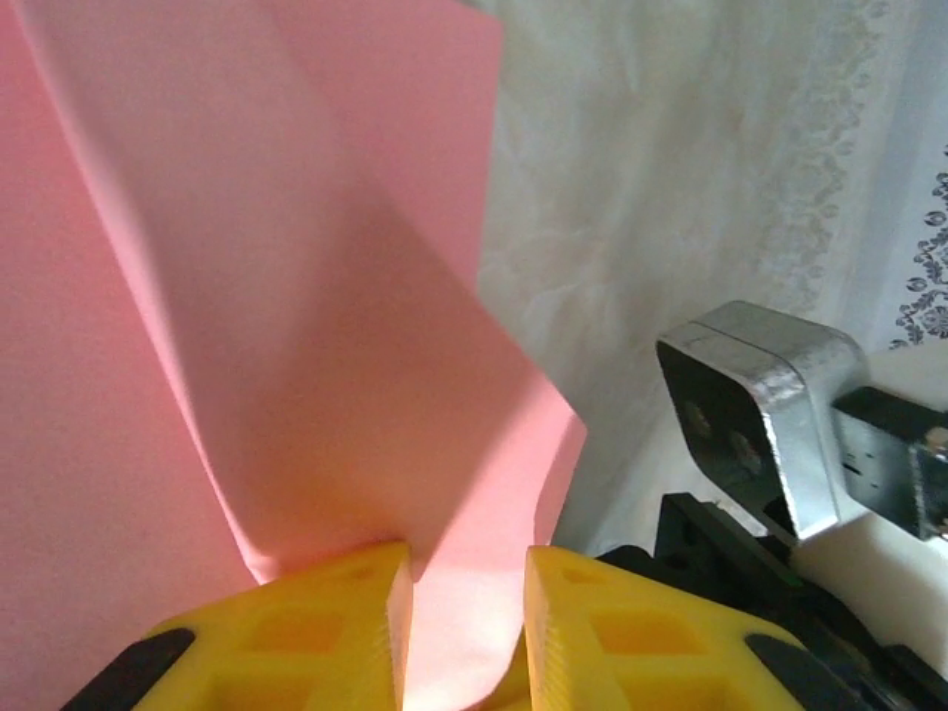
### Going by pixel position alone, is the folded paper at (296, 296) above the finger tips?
yes

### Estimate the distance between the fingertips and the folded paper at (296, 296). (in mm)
51 mm

